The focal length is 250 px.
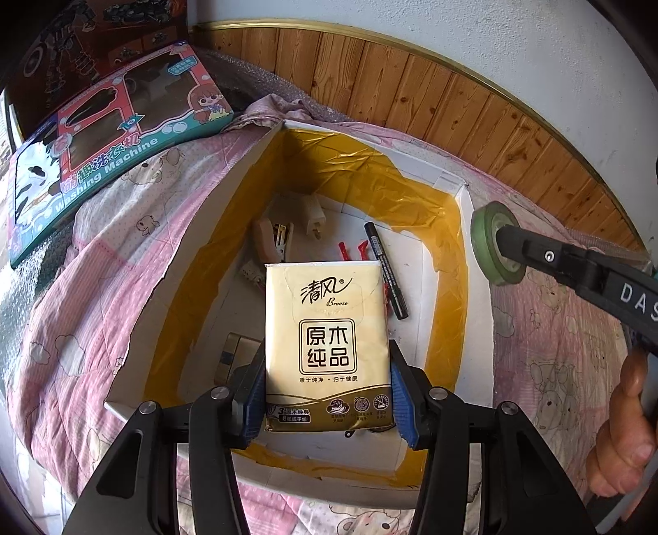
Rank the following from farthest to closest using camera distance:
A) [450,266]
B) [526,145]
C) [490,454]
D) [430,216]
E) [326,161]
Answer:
[526,145] → [430,216] → [326,161] → [450,266] → [490,454]

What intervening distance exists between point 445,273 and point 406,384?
210mm

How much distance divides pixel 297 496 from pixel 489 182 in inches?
25.96

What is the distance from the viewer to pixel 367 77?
40.1 cm

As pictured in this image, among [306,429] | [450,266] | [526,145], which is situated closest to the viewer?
[306,429]

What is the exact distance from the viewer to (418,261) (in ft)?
1.07

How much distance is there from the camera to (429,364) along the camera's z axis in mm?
227

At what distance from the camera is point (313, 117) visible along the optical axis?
49.0 centimetres

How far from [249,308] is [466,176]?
0.53m

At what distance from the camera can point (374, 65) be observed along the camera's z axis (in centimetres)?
37.3

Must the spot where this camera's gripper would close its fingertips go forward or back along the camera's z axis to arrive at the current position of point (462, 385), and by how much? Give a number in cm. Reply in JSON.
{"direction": "forward", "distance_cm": 3.0}

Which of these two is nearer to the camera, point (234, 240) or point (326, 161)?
point (234, 240)

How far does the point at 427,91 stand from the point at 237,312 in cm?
53.7

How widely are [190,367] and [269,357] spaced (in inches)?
6.04

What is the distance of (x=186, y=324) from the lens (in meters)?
0.18

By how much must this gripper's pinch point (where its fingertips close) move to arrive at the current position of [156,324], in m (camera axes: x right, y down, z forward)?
(-0.114, -0.005, 0.007)

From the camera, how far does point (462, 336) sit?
0.614 ft

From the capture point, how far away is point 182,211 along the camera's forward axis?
0.999 feet

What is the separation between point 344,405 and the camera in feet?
0.30

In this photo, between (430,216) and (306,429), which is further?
(430,216)

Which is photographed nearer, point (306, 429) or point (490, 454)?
point (490, 454)

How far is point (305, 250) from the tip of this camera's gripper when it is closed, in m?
0.19

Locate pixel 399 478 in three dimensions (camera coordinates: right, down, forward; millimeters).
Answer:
(64, 178, 168)

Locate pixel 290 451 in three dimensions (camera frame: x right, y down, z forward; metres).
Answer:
(-0.035, 0.158, 0.191)

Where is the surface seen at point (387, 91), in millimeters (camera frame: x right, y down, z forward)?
(124, -397, 416)

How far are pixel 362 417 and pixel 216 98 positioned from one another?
485mm

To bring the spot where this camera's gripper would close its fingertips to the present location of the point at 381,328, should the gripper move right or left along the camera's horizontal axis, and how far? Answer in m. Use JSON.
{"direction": "right", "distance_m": 0.022}
